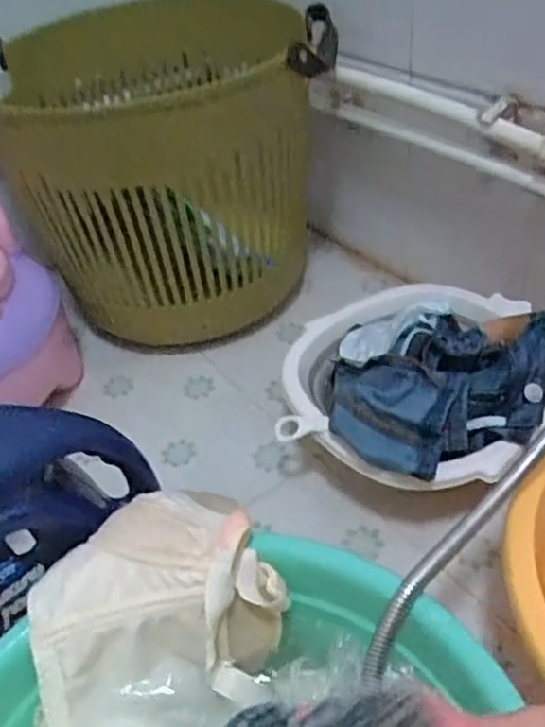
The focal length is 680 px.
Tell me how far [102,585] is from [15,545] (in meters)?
0.072

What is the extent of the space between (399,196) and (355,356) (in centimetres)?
27.4

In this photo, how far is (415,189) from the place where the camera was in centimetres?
83.0

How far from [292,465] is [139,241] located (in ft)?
1.000

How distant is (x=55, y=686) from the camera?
0.462 m

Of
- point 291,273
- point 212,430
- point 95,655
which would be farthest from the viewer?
point 291,273

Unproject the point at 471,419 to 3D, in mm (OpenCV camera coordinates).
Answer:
(177, 50, 606)

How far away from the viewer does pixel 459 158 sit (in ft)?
2.397

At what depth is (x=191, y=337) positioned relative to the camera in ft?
2.828

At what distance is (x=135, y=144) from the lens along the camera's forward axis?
681 mm

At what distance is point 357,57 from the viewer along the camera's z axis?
32.42 inches

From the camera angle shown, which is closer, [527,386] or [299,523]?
[527,386]

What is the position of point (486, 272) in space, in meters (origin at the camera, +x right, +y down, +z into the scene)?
(0.272, -0.115, 0.862)

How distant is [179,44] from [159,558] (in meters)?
0.756

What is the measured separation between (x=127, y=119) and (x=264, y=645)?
49.1cm

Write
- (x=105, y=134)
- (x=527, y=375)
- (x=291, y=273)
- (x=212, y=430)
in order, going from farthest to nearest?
(x=291, y=273) > (x=212, y=430) > (x=105, y=134) > (x=527, y=375)

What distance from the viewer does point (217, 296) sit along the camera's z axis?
82.6 centimetres

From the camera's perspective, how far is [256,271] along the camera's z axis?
835 mm

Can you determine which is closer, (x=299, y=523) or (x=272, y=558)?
(x=272, y=558)

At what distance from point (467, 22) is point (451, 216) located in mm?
215

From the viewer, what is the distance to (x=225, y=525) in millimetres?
484

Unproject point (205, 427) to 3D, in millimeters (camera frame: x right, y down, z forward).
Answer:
(-77, 75, 789)

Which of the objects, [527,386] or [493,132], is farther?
[493,132]
